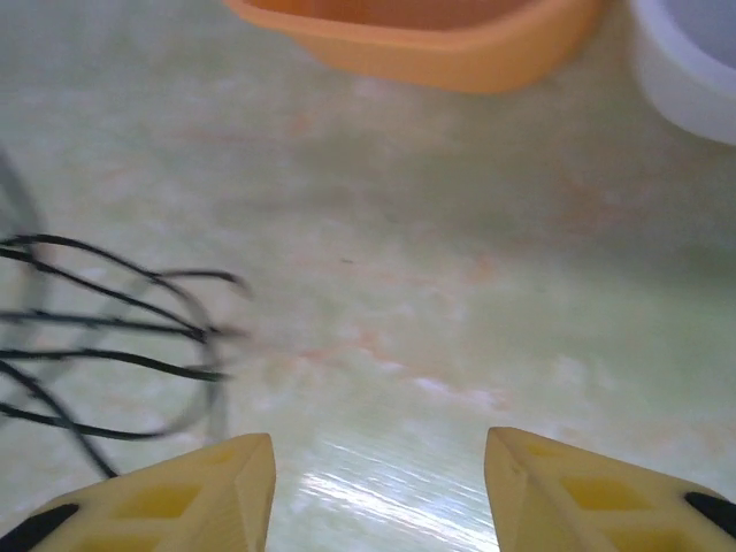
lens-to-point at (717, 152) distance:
0.168 metres.
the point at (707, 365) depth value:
0.166 metres.
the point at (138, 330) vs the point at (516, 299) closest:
The point at (516, 299).
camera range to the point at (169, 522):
0.060 metres.
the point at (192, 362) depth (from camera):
0.255 metres.
